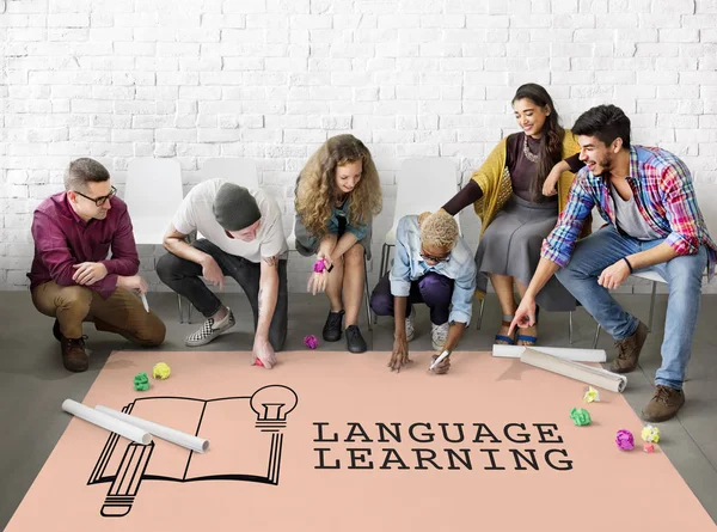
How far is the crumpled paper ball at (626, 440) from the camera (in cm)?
298.6
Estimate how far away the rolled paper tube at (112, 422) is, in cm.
307.4
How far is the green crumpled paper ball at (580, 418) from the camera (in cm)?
315.8
